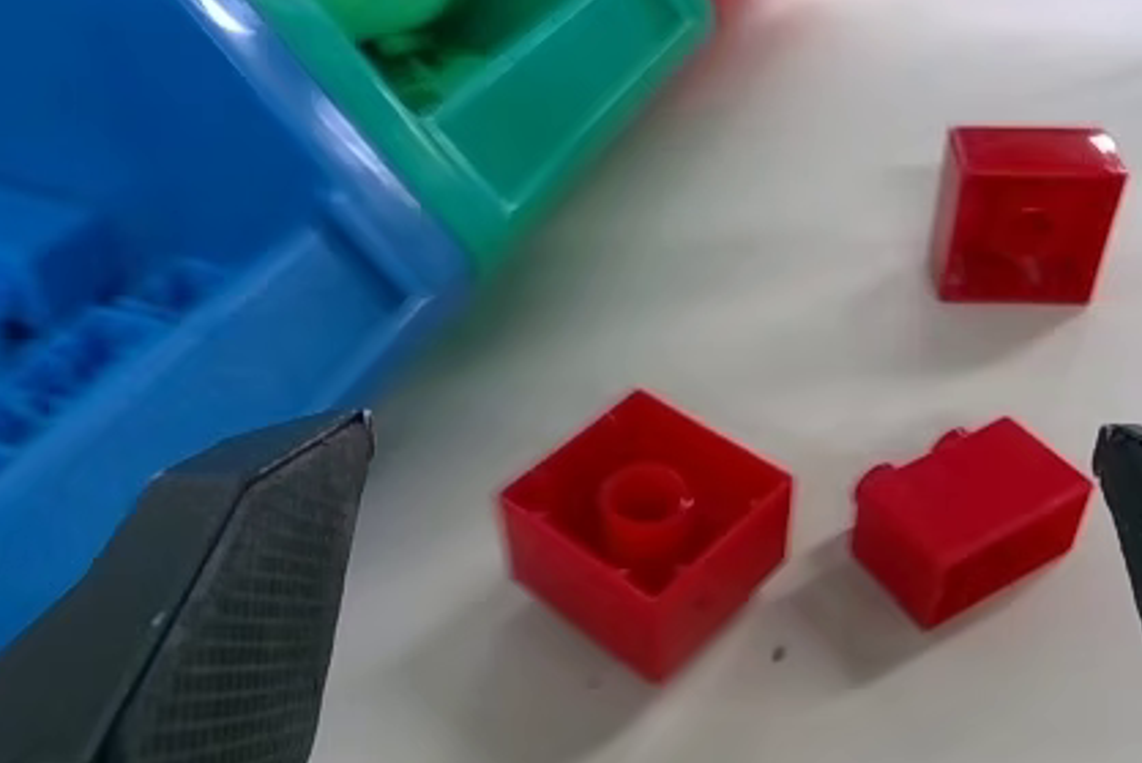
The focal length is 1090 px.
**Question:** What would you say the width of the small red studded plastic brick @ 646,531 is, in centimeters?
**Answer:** 3.6 cm

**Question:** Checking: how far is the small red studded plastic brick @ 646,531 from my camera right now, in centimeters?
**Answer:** 15.8 cm

